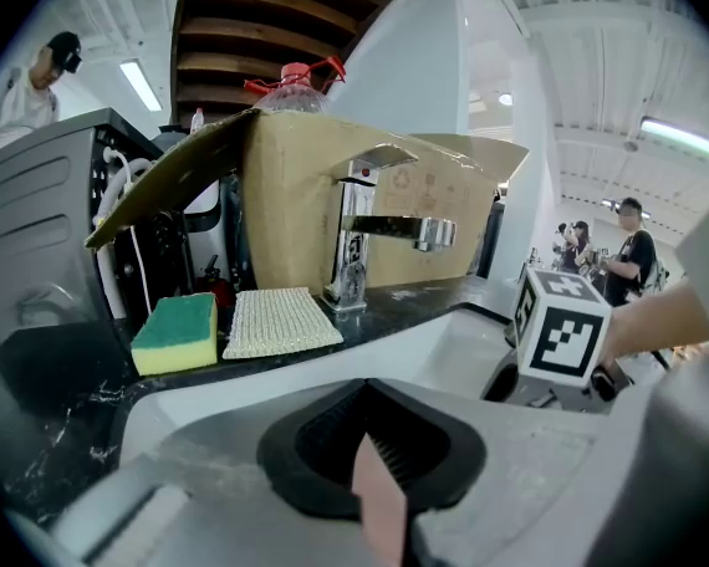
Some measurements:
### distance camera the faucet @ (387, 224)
13.5 cm

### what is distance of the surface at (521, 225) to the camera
91.6 cm

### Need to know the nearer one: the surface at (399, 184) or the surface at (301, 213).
the surface at (301, 213)

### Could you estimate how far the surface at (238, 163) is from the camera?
23.8 cm

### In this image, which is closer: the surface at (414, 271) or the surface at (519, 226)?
the surface at (414, 271)

